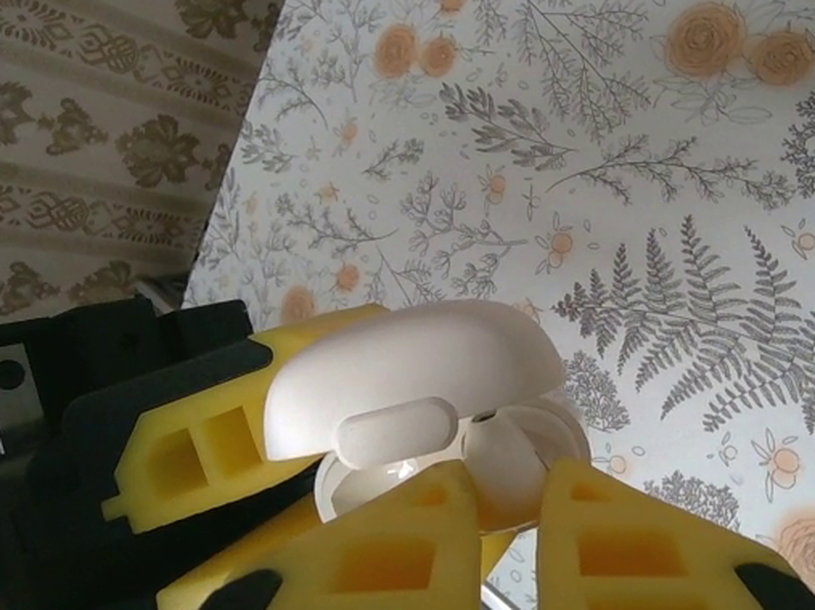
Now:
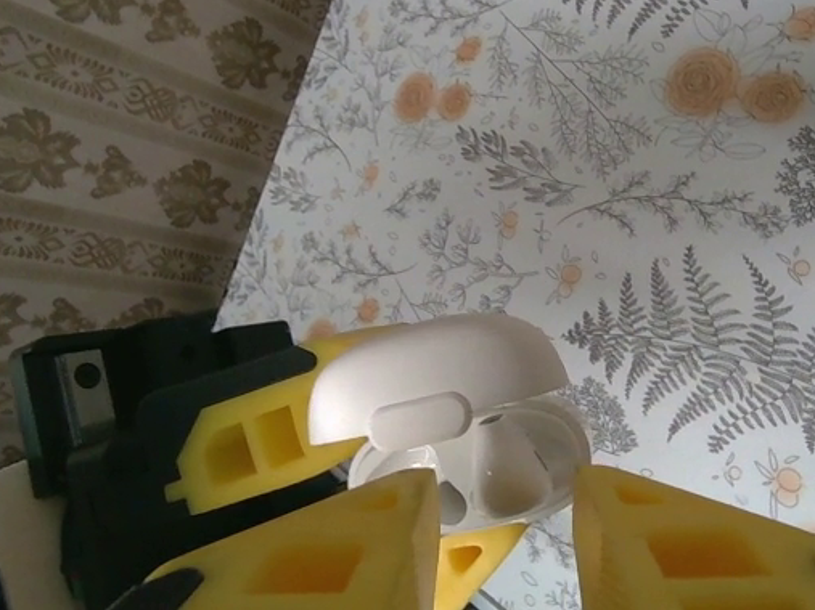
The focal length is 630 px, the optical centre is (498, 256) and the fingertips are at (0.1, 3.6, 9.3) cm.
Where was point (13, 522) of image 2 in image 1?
out of view
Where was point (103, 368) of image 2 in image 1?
[28, 364]
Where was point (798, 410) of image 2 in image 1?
[798, 389]
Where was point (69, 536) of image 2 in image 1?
out of view
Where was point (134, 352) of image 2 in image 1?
[64, 344]
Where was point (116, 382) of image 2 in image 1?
[44, 380]
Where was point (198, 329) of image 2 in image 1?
[139, 315]
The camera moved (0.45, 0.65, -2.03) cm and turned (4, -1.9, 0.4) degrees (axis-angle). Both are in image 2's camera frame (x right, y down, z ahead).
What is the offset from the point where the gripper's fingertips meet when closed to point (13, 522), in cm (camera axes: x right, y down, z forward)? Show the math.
Match in image 1: out of view, so can't triangulate
Depth ≈ 13.0 cm
Right of the camera = (x - centre x) × depth / focal length = (13 - 498) × 13.0 / 630 = -10.0 cm
Down from the camera = (y - centre y) × depth / focal length = (522 - 256) × 13.0 / 630 = 5.5 cm
From the fingertips = (right, down, depth) - fingertips = (-10.0, 5.5, 13.0) - (0.1, 3.6, 9.3) = (-10.1, 1.9, 3.7) cm
Would closing now pinch that exact spot? no
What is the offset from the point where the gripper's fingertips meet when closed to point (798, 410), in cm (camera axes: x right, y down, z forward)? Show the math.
Match in image 1: (798, 389)
Lens distortion: small
Without the rotation = (798, 389) rotated by (-4, 1.9, -0.4) degrees = (831, 436)
Shift in x = 831 - 798 = 33 px
Pixels from centre = 831 - 498 = 333 px
Depth = (focal length × move right - pixels from centre × move ahead) / shift = (630 × 0.45 - 333 × (-2.03)) / 33 = (283.5 - (-675.99)) / 33 = 959.49 / 33 = 29.1 cm
Right of the camera ≈ 14.0 cm
Down from the camera ≈ 7.2 cm
From the fingertips = (right, down, depth) - fingertips = (14.0, 7.2, 29.1) - (0.1, 3.6, 9.3) = (13.9, 3.6, 19.8) cm
Would closing now pinch that exact spot? no
